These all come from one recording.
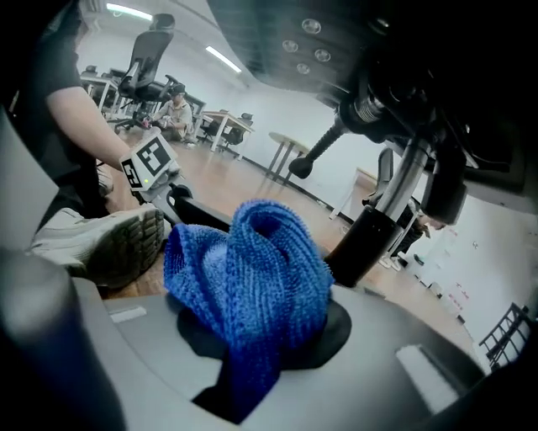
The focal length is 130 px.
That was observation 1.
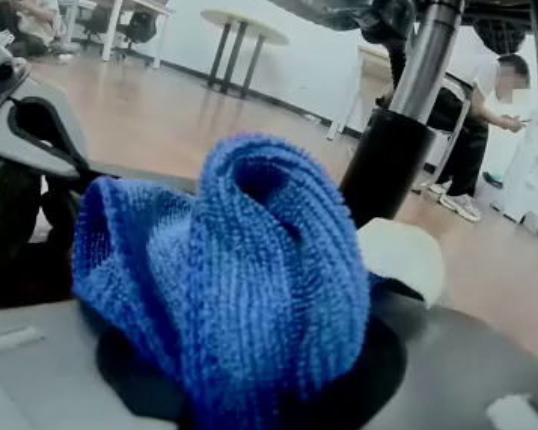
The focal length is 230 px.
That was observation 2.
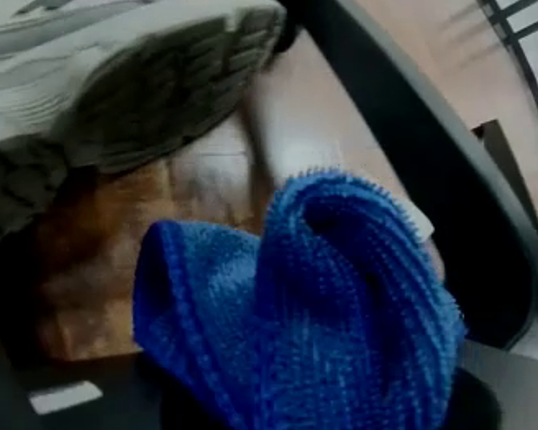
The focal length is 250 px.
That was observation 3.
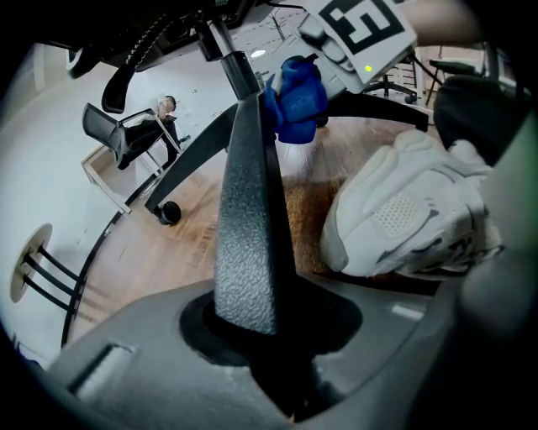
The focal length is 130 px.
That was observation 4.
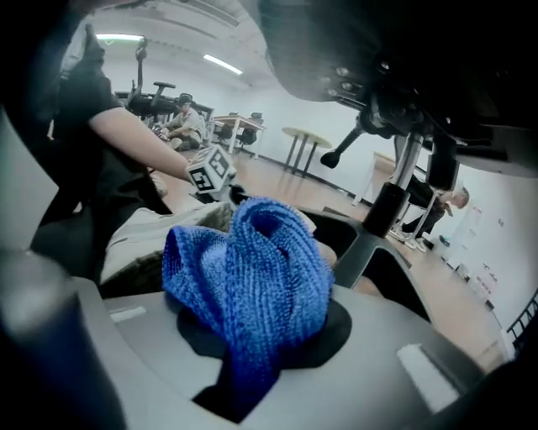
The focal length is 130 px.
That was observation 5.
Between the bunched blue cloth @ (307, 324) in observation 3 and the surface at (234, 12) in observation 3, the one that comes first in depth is the bunched blue cloth @ (307, 324) in observation 3.
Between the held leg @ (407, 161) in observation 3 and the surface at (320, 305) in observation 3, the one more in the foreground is the surface at (320, 305) in observation 3.
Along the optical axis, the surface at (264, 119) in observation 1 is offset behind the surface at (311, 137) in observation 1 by 0.41 m.
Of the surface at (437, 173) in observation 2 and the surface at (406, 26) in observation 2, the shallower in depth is the surface at (406, 26) in observation 2.
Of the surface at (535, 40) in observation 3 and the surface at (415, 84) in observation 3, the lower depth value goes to the surface at (415, 84) in observation 3.
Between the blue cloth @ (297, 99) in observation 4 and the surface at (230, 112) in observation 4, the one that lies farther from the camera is the surface at (230, 112) in observation 4.
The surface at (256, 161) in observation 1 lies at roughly 2.99 m from the camera.
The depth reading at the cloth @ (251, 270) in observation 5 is 0.06 m.
